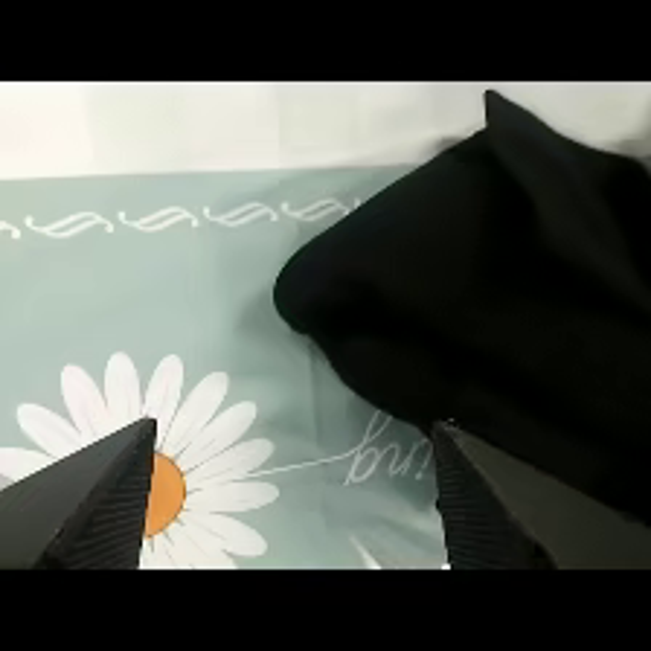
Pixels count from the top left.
How far from pixel x=478, y=312 is pixel x=254, y=367? I need it in m.
0.11 metres

How far away does pixel x=454, y=210 sit from the point where this was shot? I need it in m.
0.32 metres

At what distance from the camera does pixel x=248, y=402 appear? I need it in m.
0.30 metres

Pixel x=478, y=312 or pixel x=45, y=207, which one's closer?
Pixel x=45, y=207

From this vantage point, how far off is pixel x=402, y=149? I need it in m.
0.32 metres

camera to pixel x=446, y=248 distance pls
I need it in m.
0.32 metres

